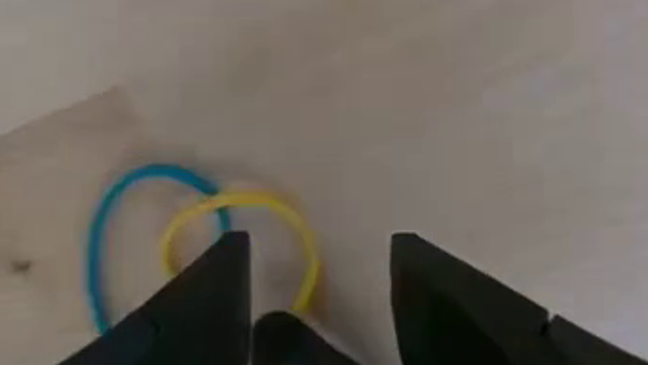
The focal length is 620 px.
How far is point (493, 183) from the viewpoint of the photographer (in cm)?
13.0

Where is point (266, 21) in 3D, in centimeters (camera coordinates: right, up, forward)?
(-1.1, 3.1, 11.7)

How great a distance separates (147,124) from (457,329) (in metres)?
0.07

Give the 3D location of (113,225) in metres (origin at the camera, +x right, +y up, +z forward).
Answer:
(-0.046, -0.009, 0.130)

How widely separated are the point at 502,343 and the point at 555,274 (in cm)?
7.3

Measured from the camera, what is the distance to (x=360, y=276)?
0.446ft

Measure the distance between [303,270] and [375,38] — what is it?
2.01 inches

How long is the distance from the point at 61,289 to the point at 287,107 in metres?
0.07

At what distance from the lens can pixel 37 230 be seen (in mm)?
130

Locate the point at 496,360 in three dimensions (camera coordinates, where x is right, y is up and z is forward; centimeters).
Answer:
(1.8, -1.9, 7.0)

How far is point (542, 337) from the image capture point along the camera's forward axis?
72 mm

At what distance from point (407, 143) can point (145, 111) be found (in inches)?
2.11

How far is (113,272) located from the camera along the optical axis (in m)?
0.13

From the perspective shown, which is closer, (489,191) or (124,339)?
(124,339)

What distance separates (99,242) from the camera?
131 millimetres

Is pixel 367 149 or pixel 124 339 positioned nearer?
pixel 124 339

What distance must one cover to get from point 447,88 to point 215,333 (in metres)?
0.07

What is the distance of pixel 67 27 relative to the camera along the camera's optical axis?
0.382 ft

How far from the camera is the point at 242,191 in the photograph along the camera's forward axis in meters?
0.13

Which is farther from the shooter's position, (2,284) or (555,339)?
(2,284)

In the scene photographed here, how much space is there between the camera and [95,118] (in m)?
0.12
